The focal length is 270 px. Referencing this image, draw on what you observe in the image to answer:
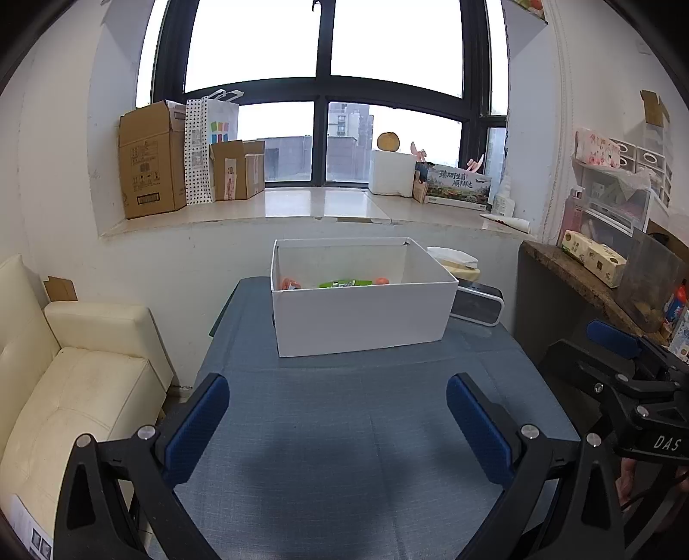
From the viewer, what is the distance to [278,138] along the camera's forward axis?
1.006 meters

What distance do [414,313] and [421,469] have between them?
234mm

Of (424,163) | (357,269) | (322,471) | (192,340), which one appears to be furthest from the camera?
(424,163)

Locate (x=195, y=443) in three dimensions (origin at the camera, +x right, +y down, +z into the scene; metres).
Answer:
(-0.051, 0.051, 0.074)

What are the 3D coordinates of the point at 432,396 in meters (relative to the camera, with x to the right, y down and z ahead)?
(0.133, 0.141, 0.346)

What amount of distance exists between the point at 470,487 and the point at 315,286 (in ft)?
1.565

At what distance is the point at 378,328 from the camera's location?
15.94 inches

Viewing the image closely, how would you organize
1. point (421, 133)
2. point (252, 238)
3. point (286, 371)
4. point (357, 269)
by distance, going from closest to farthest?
point (286, 371), point (357, 269), point (252, 238), point (421, 133)

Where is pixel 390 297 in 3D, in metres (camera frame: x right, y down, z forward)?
(0.074, -0.001, 0.378)

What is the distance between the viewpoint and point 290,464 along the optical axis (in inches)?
9.97

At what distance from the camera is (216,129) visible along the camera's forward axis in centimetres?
75.5

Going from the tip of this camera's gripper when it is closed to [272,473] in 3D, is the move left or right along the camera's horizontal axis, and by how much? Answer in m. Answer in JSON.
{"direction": "left", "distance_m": 0.074}

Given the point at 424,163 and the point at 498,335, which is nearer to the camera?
the point at 498,335

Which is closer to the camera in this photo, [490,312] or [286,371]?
[286,371]

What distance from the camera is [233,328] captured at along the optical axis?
46.0 centimetres

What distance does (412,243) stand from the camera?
1.789ft

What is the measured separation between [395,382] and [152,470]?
35.6 cm

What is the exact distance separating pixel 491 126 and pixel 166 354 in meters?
1.684

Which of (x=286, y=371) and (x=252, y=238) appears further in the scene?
(x=252, y=238)

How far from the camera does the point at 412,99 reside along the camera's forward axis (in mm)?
904

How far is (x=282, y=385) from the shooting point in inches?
13.97

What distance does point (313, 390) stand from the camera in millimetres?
351

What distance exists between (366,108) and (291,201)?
628mm

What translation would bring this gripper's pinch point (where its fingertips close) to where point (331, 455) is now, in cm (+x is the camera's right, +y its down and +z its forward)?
(-0.9, 14.6, 13.7)

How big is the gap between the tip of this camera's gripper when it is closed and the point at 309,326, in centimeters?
25.1

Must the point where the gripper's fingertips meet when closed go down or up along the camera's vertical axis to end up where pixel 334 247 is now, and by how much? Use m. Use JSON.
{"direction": "up", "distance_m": 0.139}

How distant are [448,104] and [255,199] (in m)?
0.971
